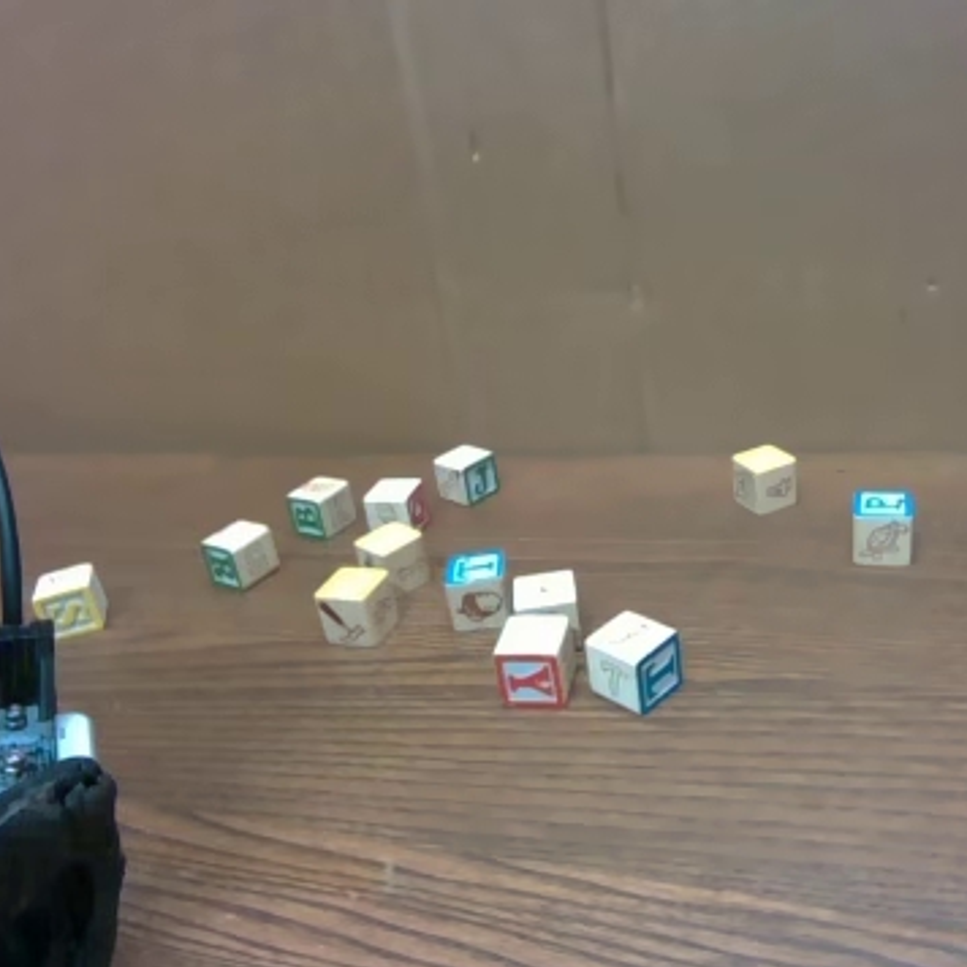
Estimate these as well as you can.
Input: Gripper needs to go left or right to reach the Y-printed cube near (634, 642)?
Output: right
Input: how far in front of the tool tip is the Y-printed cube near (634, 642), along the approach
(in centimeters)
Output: 25.2 centimeters
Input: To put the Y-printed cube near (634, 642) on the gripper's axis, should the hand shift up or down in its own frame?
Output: down
